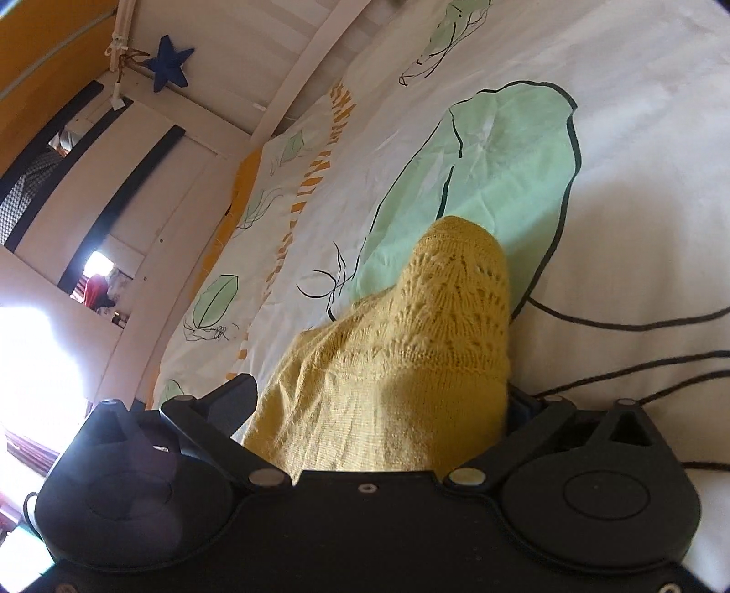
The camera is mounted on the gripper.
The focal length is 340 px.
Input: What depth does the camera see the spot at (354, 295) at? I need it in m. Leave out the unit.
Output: 0.270
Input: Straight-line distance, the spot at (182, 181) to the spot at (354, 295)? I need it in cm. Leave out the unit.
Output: 101.2
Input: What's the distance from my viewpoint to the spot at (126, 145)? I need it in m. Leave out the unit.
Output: 0.852
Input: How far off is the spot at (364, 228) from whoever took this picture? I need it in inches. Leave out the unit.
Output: 12.9
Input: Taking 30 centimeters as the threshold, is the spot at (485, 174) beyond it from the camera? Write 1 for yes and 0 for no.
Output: 0
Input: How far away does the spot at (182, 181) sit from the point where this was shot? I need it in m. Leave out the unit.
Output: 0.969
